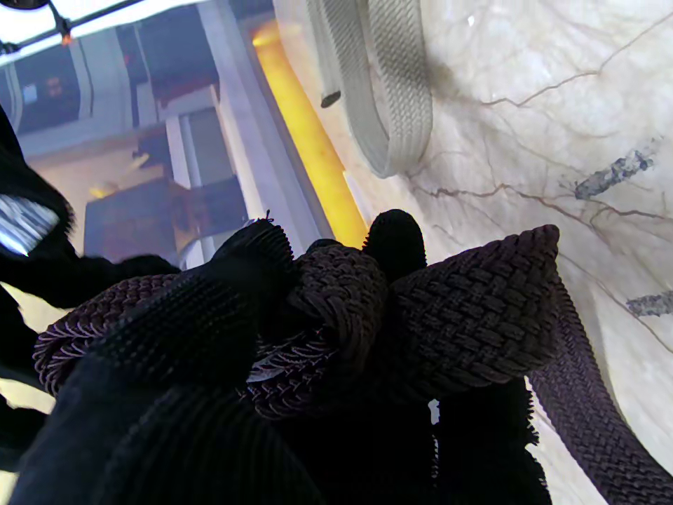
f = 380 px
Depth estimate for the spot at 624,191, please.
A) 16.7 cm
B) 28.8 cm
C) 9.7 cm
A
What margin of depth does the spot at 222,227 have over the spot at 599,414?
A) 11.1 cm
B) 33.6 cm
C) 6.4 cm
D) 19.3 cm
B
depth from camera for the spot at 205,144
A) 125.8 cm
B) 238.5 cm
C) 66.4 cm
C
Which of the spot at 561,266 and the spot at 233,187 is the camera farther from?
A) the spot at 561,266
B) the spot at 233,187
B
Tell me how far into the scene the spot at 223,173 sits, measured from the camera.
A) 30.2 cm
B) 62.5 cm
B
